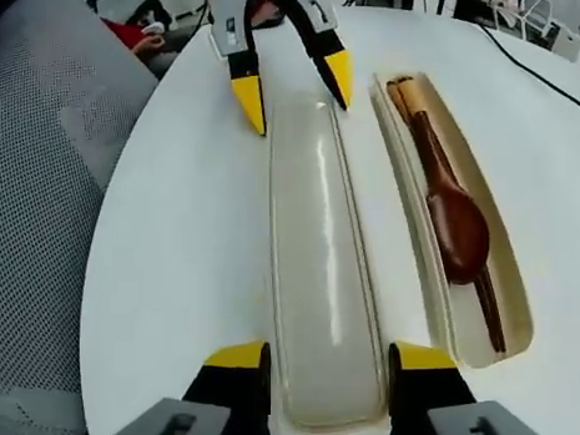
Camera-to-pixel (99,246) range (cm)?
17 cm
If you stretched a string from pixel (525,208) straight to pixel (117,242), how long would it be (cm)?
31 cm
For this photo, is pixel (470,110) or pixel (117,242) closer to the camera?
pixel (117,242)
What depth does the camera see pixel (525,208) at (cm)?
14 cm
